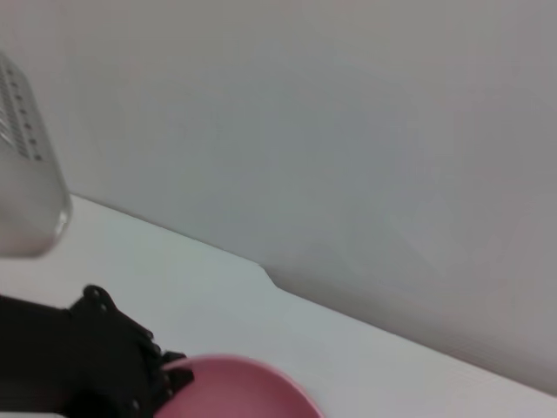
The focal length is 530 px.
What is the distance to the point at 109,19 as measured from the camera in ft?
1.664

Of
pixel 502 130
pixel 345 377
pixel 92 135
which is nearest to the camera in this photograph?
pixel 502 130

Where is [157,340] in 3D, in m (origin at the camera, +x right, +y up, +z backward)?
(-0.122, -0.124, -0.508)

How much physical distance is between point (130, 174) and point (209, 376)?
0.309m

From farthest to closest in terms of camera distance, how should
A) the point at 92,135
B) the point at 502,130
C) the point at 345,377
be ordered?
1. the point at 92,135
2. the point at 345,377
3. the point at 502,130

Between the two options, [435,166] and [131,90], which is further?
[131,90]

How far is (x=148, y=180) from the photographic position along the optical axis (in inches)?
24.31

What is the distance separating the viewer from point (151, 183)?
0.616 m

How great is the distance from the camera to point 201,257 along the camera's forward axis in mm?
613

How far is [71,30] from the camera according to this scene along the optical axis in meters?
0.544

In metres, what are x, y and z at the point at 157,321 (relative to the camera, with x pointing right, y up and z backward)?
(-0.127, -0.112, -0.529)

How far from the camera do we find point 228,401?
0.408m

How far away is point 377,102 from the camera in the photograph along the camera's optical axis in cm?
40.5

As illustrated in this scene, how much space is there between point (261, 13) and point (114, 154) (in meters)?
0.289

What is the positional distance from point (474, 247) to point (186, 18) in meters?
0.310

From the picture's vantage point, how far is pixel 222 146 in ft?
1.701

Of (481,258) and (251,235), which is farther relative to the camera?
(251,235)

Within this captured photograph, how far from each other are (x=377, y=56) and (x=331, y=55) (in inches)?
1.47

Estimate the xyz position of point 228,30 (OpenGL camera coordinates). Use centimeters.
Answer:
(-4.7, 14.9, -44.1)

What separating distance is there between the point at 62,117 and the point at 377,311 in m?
0.430

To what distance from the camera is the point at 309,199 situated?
497 mm

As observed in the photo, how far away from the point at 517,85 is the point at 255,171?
248mm
